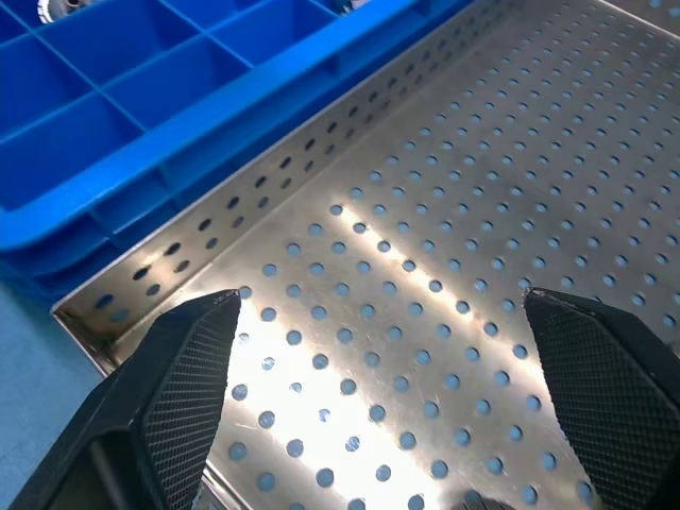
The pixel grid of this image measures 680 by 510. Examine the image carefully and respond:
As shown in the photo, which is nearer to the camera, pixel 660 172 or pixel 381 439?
pixel 381 439

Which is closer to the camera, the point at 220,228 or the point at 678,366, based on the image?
the point at 678,366

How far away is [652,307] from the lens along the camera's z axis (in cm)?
21.8

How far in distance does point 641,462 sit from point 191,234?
163mm

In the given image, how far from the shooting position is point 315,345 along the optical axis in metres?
0.195

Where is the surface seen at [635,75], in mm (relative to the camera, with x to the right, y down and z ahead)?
(226, -134, 311)

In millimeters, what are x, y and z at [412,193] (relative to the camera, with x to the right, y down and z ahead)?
(45, -35, 240)

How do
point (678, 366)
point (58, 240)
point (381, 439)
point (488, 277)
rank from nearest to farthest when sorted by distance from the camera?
point (678, 366), point (58, 240), point (381, 439), point (488, 277)

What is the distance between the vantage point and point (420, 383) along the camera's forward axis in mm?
190

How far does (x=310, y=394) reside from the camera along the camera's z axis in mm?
184

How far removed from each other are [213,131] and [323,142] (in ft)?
0.237

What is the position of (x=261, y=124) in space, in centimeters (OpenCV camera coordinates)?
(-3.2, -5.8, 18.7)

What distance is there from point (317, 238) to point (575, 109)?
20.9cm

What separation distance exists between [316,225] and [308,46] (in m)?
0.087

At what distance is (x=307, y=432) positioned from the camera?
0.177m

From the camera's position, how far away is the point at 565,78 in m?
0.302

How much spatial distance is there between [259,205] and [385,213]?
0.069 metres

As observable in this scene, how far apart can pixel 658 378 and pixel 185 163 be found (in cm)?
16.0

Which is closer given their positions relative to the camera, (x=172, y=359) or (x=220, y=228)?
(x=172, y=359)

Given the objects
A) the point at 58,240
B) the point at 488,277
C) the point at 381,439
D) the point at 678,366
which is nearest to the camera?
the point at 678,366

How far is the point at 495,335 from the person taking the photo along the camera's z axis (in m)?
0.204

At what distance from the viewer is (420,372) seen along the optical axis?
192mm

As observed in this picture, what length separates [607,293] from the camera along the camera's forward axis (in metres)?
0.220
